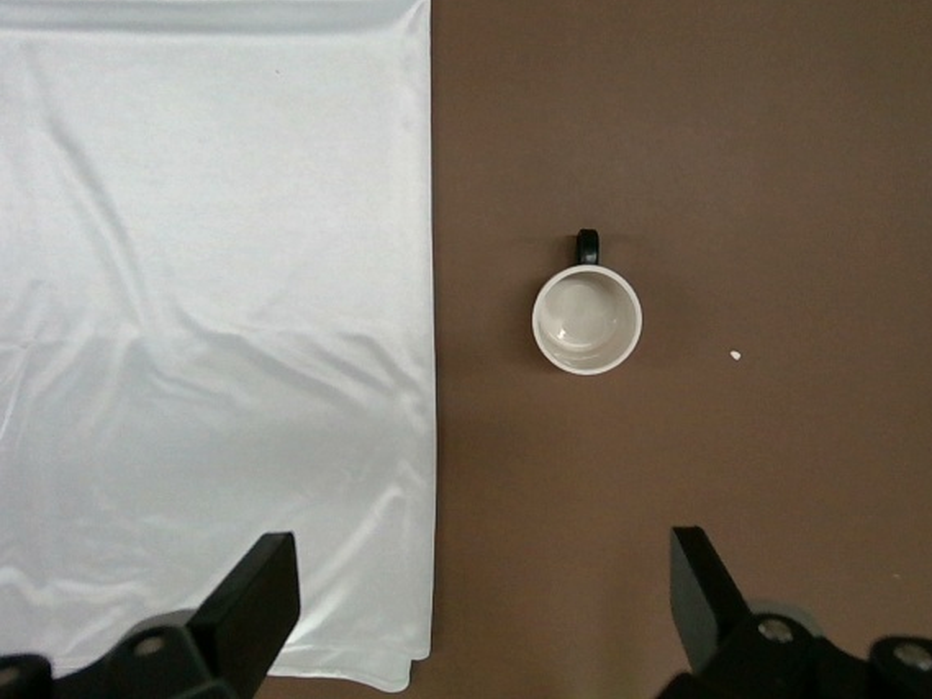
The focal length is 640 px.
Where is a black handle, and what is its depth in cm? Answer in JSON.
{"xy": [587, 241], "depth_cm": 59.7}
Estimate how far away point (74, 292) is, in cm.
62.9
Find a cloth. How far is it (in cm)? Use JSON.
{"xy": [217, 256], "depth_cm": 62.6}
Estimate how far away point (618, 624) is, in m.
0.670
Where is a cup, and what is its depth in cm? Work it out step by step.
Location: (587, 306)
Opposite edges: (535, 338), (625, 281)
Apparent size = √((625 − 535)² + (338 − 281)²) = 107 px
Real size ≈ 10.2 cm
Depth = focal length × real size ÷ apparent size = 640 × 10.2 ÷ 107 = 61.0 cm
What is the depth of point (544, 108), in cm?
61.5
